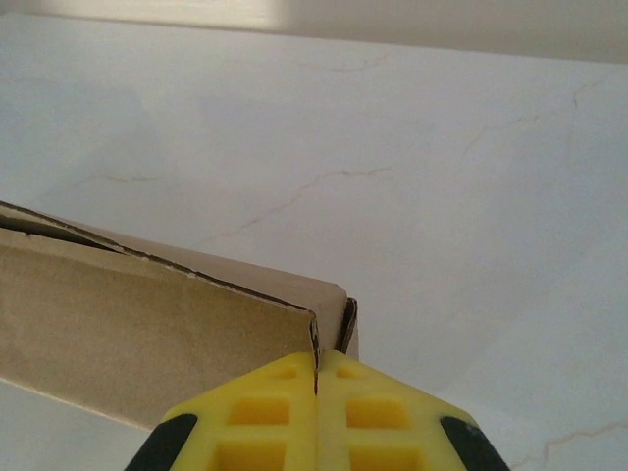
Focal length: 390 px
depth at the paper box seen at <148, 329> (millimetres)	124
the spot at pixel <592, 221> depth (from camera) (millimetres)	312
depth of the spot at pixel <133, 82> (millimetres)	492
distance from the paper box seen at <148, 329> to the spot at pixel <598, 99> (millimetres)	472
